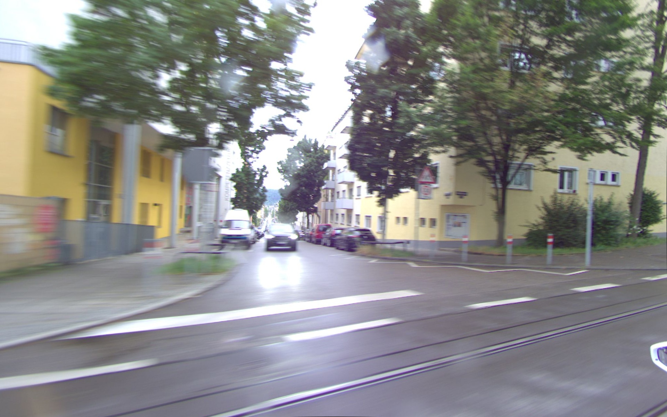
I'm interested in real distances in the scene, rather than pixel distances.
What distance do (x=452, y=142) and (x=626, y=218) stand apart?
964 cm

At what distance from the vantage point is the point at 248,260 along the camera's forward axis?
12416 millimetres

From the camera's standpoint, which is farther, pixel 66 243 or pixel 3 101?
pixel 3 101

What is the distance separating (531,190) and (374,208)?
43.2ft

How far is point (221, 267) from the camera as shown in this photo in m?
9.49

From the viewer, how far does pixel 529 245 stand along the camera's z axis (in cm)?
1433

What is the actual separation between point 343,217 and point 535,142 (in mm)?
28856

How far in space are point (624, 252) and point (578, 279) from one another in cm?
651

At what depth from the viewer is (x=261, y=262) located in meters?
11.2

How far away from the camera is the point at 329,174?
52953mm

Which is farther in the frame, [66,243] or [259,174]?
[259,174]

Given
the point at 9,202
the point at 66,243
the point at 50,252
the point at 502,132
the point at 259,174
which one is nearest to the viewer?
the point at 9,202

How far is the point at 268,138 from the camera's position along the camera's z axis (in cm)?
1237

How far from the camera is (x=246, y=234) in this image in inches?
836

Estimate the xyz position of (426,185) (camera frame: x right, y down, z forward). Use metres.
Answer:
(3.86, -1.05, 14.53)

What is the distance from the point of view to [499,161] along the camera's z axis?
1453cm

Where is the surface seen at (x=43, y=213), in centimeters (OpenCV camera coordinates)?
(-739, 5, 862)

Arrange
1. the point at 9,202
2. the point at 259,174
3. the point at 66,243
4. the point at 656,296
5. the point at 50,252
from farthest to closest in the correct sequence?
the point at 259,174
the point at 66,243
the point at 50,252
the point at 9,202
the point at 656,296

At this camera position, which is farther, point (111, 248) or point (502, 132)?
point (502, 132)

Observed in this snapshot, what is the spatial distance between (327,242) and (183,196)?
21622 millimetres

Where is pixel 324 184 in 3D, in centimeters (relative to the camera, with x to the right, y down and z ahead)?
(-160, -371, 4910)

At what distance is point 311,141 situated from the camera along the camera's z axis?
153 feet

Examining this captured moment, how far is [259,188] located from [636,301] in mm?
34286
